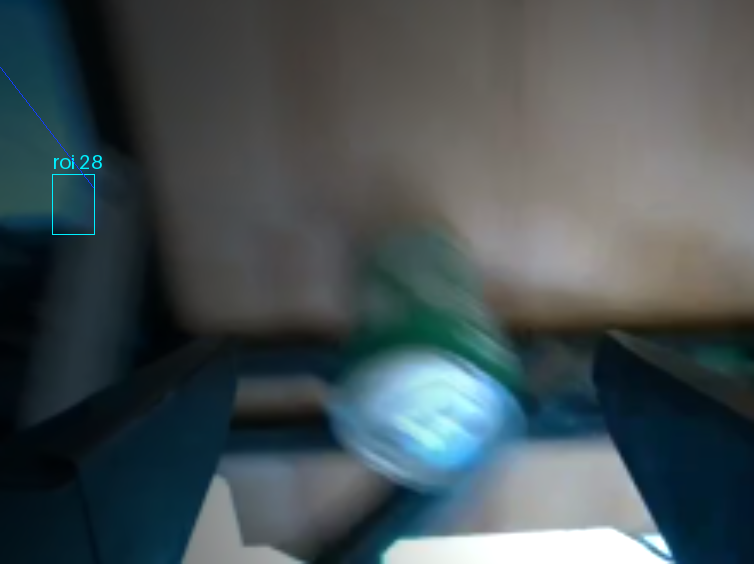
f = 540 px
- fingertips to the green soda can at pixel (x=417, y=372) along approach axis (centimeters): 6.0
